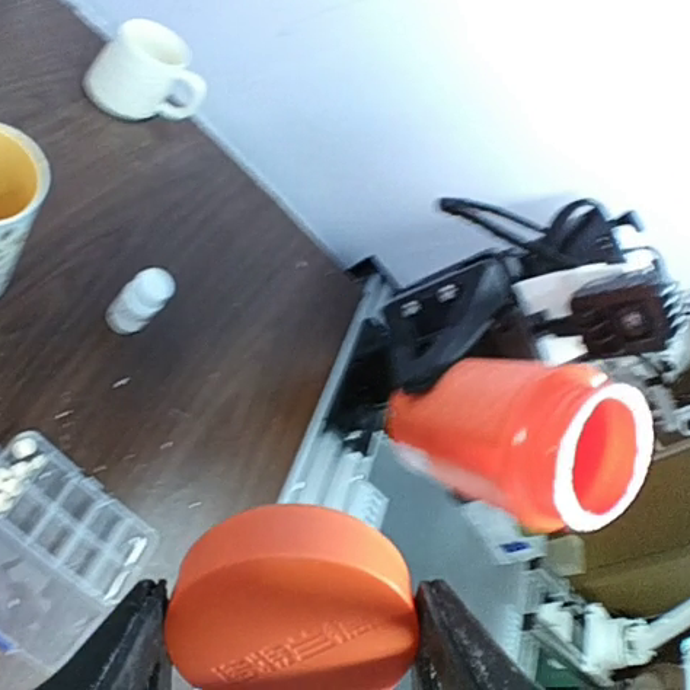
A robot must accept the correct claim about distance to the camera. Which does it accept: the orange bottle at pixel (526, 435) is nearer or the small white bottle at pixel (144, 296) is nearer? The orange bottle is nearer
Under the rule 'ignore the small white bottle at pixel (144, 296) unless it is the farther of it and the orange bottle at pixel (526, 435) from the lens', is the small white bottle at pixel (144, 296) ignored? No
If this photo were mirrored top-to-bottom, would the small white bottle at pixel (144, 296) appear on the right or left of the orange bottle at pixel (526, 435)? Left
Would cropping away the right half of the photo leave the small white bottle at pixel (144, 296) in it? Yes
